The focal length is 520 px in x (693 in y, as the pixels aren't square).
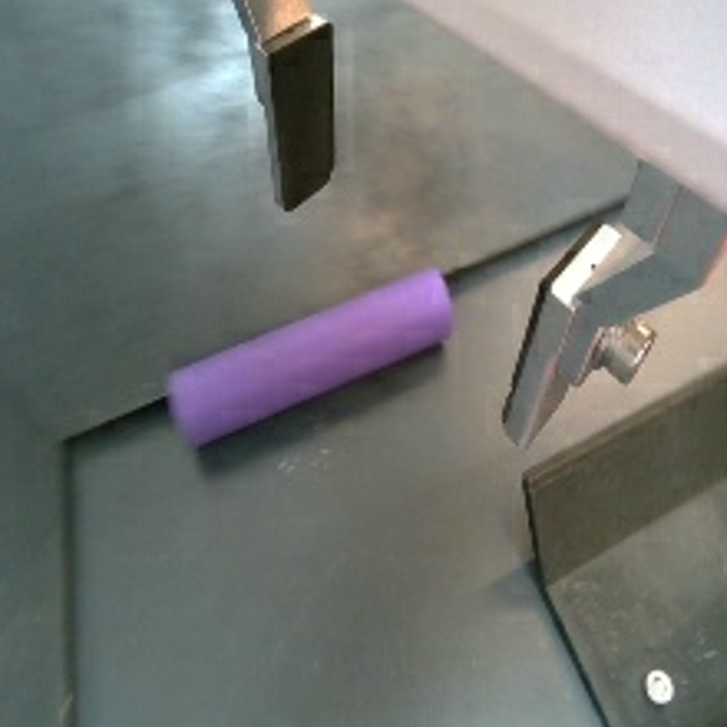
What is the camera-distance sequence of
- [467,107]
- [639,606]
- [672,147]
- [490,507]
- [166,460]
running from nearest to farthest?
[672,147] < [639,606] < [490,507] < [166,460] < [467,107]

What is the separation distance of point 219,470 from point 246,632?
0.068 metres

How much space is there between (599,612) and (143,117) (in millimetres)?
287

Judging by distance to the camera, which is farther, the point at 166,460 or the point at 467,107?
the point at 467,107

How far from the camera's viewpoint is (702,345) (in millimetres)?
294

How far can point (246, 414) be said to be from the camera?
26.6cm

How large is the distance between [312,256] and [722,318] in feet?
0.800

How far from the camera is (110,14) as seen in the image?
0.885 ft

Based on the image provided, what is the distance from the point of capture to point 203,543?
0.825 ft

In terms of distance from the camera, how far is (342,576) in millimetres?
240

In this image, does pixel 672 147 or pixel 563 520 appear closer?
pixel 672 147

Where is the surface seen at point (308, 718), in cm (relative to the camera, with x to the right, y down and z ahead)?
(-2.3, 11.1, 21.2)

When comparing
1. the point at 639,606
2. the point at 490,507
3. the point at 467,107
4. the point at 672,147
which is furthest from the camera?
the point at 467,107

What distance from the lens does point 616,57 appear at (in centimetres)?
6.2

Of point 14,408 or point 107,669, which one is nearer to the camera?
point 107,669

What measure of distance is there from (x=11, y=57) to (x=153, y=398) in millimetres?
143

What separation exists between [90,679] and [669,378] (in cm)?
31.2

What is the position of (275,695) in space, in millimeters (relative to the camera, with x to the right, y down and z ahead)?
(-37, 106, 217)

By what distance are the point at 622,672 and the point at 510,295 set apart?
0.559 feet

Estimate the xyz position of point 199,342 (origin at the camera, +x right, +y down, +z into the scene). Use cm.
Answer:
(-9.0, -0.9, 28.6)

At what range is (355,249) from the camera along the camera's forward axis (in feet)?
0.997

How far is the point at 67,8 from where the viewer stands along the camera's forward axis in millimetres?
265

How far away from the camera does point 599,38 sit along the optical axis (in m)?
0.062
